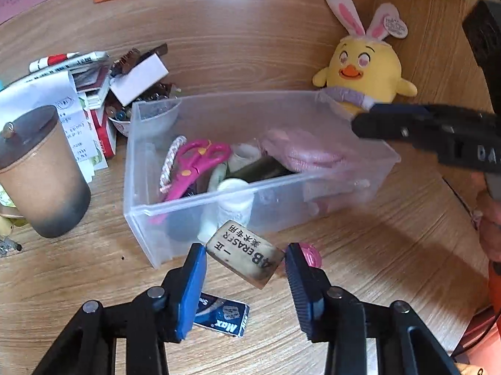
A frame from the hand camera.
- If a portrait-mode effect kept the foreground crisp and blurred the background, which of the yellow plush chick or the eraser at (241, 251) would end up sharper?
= the eraser
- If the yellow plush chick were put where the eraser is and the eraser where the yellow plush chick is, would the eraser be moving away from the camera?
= yes
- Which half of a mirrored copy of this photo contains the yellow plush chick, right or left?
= left
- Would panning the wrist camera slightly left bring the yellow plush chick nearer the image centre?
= no
